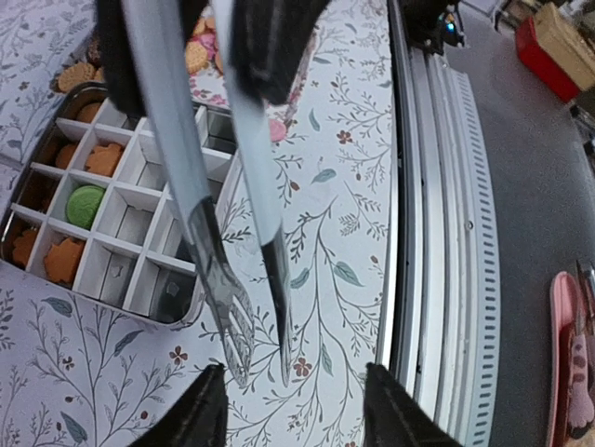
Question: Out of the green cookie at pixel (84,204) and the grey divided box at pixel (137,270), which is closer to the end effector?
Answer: grey divided box

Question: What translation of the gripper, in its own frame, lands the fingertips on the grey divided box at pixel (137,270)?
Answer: 11.0 cm to the left, 3.1 cm down and 10.2 cm forward

